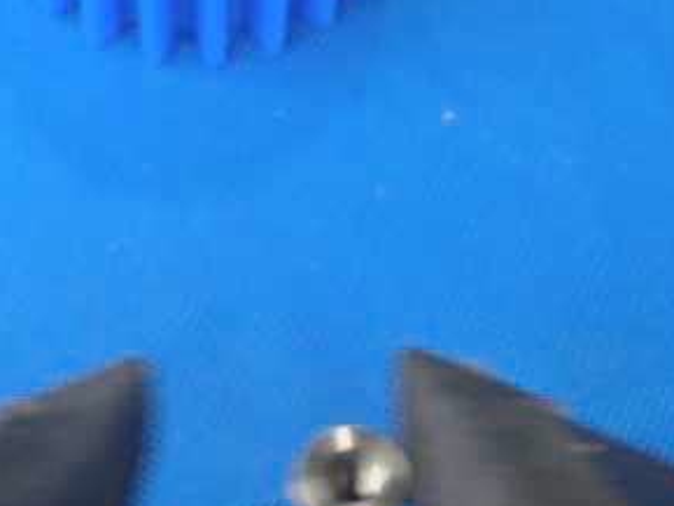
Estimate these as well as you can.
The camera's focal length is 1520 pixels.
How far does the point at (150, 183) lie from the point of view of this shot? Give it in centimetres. The depth is 22.6 cm.
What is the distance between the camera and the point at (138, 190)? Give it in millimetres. Maybe 225 mm.
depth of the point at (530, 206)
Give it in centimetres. About 22.9 cm from the camera.
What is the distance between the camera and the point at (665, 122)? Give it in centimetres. 23.9 cm from the camera.
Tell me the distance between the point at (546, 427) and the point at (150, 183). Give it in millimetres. Around 114 mm, point to point.
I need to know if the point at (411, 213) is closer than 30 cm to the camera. Yes
